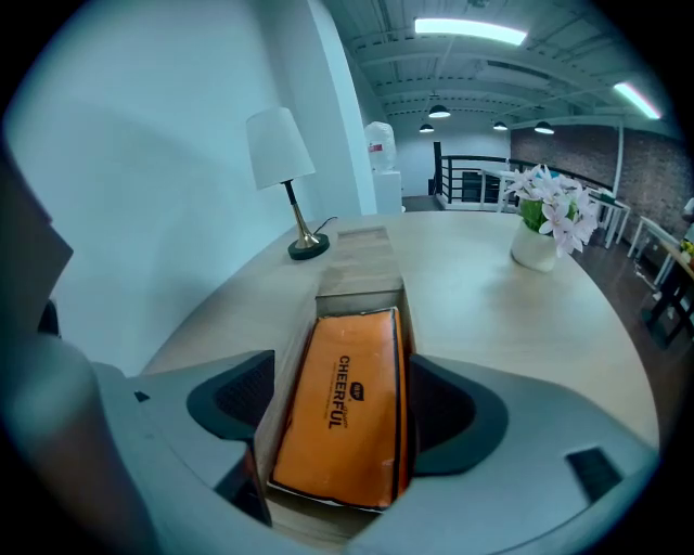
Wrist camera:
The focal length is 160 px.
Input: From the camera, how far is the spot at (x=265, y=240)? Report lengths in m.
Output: 0.612 m.
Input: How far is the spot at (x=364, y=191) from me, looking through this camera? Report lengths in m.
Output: 1.030 m.
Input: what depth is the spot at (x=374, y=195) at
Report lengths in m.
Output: 1.301 m.
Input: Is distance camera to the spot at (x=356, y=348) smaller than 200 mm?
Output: Yep.
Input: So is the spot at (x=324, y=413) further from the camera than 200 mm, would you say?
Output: Nope.
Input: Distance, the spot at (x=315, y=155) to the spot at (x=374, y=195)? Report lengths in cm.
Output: 65.6 cm.
